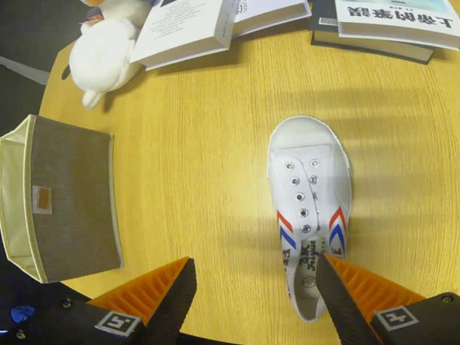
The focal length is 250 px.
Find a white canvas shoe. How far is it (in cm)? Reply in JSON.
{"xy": [310, 171], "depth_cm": 23.5}
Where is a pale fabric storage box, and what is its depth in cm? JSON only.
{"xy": [56, 204], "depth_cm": 25.7}
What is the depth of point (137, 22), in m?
0.353
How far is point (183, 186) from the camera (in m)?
0.337
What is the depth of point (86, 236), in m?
0.297
